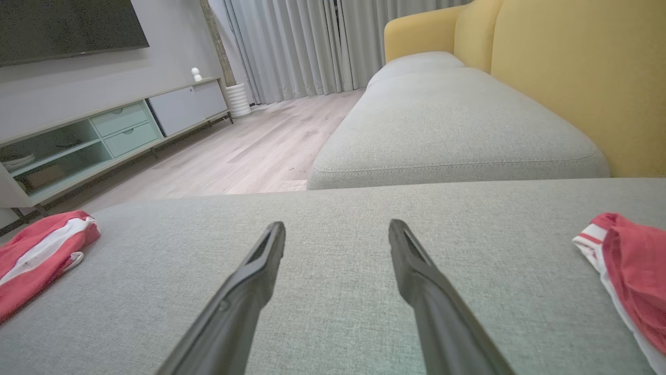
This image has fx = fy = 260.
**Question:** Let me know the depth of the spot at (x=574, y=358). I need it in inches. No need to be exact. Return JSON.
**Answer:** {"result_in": 5}

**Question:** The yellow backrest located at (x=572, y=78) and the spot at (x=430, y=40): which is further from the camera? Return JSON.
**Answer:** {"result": "spot at (x=430, y=40)"}

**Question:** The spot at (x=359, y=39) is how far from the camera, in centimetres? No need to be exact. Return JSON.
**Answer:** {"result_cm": 311}

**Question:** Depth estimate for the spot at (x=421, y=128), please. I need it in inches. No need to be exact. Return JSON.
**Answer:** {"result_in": 21}

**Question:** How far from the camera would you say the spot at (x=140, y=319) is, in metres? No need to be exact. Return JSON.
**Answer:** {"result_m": 0.21}

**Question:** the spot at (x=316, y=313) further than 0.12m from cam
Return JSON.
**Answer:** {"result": true}

